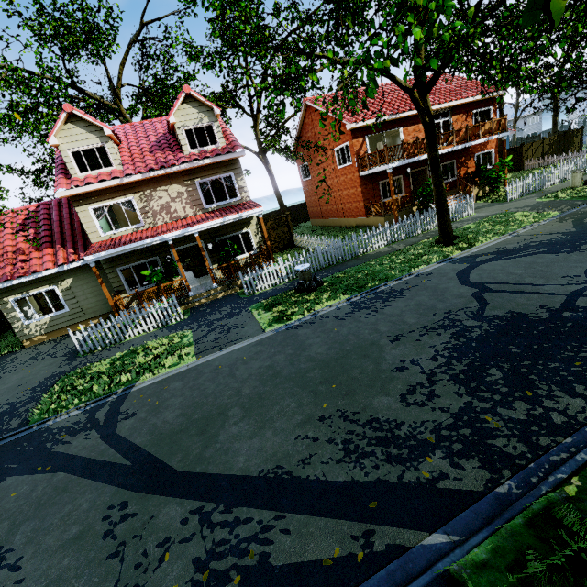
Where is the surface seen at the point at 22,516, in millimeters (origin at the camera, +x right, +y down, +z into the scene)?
(-4642, 3825, 5027)

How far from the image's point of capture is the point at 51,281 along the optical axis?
47.4 ft

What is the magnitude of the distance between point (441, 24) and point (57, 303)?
21550 millimetres

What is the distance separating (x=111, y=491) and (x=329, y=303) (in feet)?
24.7

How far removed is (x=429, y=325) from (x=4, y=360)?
58.3 feet

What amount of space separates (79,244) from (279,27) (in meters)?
23.3

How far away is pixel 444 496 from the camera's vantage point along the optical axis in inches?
144

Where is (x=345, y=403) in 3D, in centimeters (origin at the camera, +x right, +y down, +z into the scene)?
(99, 208, 558)

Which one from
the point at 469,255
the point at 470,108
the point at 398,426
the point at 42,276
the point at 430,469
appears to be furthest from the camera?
the point at 470,108

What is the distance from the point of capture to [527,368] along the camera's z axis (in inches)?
206

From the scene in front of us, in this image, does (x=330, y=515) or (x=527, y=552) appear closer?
(x=527, y=552)

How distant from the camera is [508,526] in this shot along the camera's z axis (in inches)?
126

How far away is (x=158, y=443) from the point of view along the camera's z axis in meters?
5.88

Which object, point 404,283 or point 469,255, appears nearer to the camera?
point 404,283

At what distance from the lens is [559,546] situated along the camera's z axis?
9.64 feet

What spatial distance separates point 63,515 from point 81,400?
4.34 m

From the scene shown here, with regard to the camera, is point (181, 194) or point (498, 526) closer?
point (498, 526)

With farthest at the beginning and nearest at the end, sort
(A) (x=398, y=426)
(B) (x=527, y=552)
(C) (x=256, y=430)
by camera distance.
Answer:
1. (C) (x=256, y=430)
2. (A) (x=398, y=426)
3. (B) (x=527, y=552)

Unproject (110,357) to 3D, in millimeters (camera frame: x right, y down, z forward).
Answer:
(-6673, 2325, 10703)

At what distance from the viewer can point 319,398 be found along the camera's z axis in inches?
232

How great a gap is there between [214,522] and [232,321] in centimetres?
730

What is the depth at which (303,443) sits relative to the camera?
16.3 ft

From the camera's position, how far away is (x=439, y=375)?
562 centimetres
